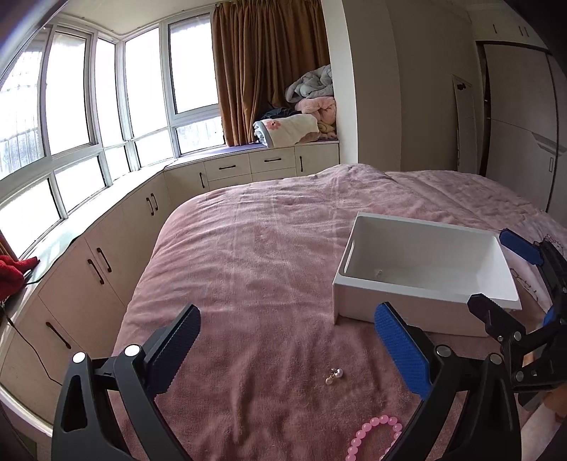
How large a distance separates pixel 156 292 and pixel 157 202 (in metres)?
1.224

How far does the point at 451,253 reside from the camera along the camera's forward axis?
328mm

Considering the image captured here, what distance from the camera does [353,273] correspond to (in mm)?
383

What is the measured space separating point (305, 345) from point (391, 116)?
1570 millimetres

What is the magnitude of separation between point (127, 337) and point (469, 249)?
665mm

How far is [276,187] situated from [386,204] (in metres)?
0.382

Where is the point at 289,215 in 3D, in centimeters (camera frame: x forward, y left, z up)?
(59.5, -1.0, 8.0)

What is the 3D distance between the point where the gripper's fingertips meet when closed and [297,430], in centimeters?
19.5

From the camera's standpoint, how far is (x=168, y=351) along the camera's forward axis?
7.4 cm

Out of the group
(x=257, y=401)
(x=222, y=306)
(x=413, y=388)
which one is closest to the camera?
(x=413, y=388)

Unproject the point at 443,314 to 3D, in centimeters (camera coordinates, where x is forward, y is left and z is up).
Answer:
(22.9, -21.6, -9.5)

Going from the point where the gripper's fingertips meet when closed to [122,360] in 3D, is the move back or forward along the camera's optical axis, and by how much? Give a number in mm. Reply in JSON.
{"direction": "back", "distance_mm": 76}

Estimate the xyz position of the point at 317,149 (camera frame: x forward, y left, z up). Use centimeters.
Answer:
(160.8, -25.1, 75.6)

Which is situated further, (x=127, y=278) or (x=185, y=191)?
(x=185, y=191)

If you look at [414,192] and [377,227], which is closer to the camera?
[377,227]

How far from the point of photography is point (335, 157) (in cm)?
166.6

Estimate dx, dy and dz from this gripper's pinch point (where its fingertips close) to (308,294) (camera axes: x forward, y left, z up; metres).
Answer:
(0.239, -0.039, -0.052)

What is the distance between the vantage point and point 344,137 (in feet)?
4.843

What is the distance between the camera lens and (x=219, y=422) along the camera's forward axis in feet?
0.638

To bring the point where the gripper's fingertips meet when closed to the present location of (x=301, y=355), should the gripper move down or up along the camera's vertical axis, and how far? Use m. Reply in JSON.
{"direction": "down", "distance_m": 0.118}

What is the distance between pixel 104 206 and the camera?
846 millimetres

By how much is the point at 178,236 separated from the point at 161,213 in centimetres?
104.6

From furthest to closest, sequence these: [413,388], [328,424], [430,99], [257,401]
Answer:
[430,99]
[257,401]
[328,424]
[413,388]

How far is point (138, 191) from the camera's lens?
1.090 m

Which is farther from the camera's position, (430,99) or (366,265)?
(430,99)

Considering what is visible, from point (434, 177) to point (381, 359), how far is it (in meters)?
0.980

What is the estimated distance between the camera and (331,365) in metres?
0.260
